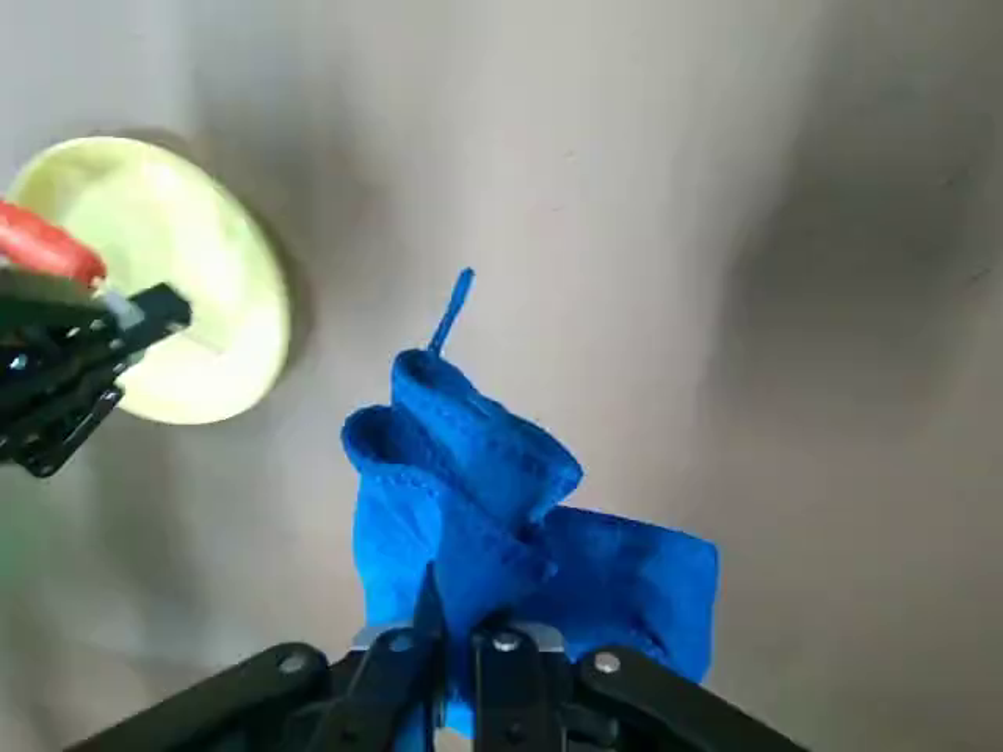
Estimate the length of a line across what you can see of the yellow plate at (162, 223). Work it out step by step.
Actual size ≈ 18.1 cm
Edges: (93, 138), (242, 411)
Size in the image = √((242 - 93)² + (411 - 138)²) = 311 px
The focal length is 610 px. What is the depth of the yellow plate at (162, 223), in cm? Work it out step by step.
Depth = focal length × actual size / size in the image = 610 × 18.1 / 311 = 35.5 cm
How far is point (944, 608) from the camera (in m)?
0.405
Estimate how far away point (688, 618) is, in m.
0.167
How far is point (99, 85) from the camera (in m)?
0.341
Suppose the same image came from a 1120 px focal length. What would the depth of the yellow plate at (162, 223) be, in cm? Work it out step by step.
Depth = focal length × actual size / size in the image = 1120 × 18.1 / 311 = 65.2 cm
